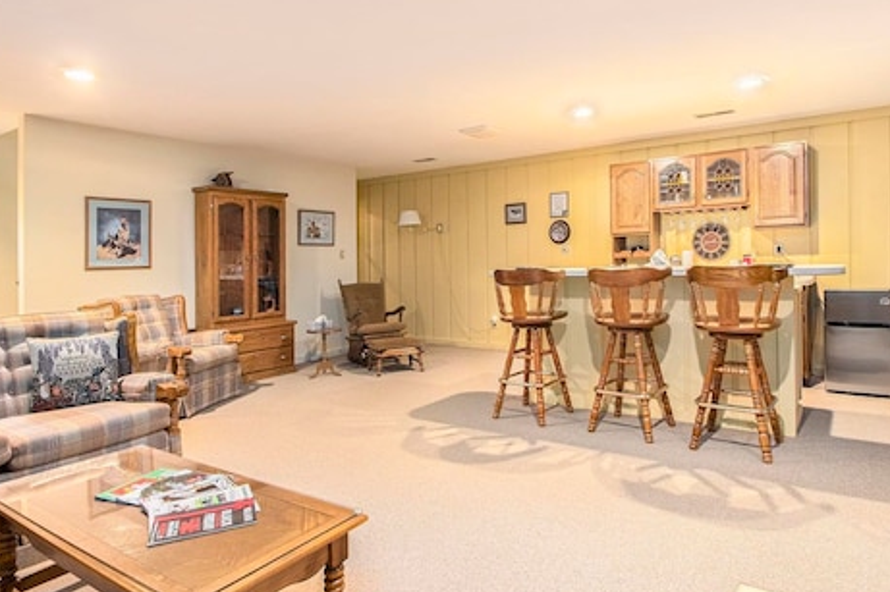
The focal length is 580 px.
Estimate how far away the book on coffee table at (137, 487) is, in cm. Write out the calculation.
Edges: (108, 502), (190, 469)
Real size: about 28.9 cm
Size in pixels = sqrt((190 - 108)^2 + (502 - 469)^2) = 88 px
Distance from the camera = focal length * real size / size in pixels = 580 * 28.9 / 88 = 190.5 cm
